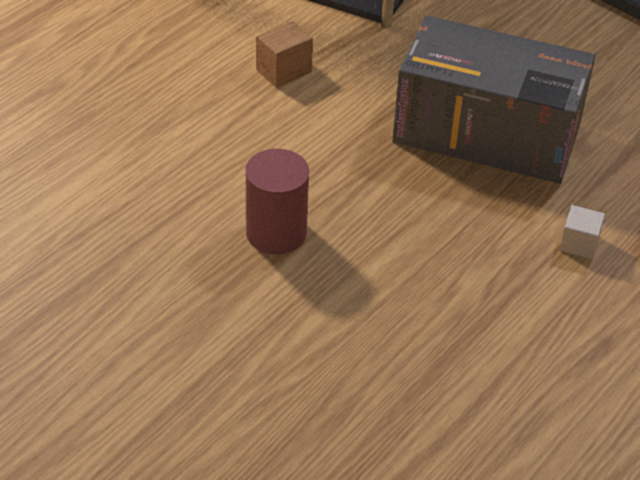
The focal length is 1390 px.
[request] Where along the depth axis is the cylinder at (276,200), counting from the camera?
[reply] 91.2 cm
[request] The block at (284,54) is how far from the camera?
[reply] 105.5 cm
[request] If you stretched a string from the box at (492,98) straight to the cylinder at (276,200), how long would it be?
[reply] 17.8 cm
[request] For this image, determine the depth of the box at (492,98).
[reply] 97.4 cm
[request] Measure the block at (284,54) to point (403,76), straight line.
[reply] 11.3 cm
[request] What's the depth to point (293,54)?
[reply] 106.1 cm
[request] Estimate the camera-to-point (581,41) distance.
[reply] 112.7 cm
